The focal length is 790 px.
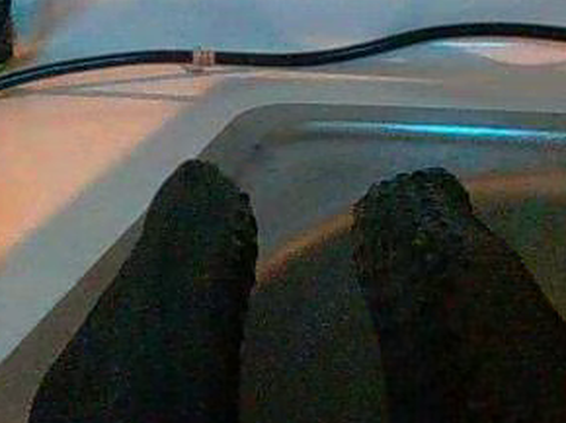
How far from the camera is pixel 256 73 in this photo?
32.6cm

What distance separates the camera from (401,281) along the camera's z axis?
86mm

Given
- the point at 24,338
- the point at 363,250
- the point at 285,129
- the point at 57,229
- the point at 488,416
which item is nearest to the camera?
the point at 488,416

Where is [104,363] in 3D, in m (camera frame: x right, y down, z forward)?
(-0.016, 0.013, 0.068)

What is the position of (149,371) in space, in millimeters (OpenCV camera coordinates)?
(-11, 13, 66)

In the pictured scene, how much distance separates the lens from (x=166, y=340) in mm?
69

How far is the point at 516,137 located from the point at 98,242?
0.136m

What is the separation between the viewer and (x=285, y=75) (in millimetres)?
323

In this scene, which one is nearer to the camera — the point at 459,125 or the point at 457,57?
the point at 459,125

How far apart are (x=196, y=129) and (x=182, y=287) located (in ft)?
0.704

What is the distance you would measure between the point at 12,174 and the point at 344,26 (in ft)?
0.489

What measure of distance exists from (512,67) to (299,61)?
87mm

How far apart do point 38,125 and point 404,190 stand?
0.235 metres

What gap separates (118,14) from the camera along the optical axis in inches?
13.99

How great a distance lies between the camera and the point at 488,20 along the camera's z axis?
1.009ft

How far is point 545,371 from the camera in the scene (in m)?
0.067

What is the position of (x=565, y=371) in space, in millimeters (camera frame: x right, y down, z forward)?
(24, 13, 67)

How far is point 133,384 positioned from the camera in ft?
0.214

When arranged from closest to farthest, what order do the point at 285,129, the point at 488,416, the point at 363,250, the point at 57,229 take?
the point at 488,416
the point at 363,250
the point at 57,229
the point at 285,129

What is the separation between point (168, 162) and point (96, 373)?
202 mm

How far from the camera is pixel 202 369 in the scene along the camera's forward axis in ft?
0.224

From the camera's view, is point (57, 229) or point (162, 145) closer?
point (57, 229)

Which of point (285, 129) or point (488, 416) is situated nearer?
point (488, 416)
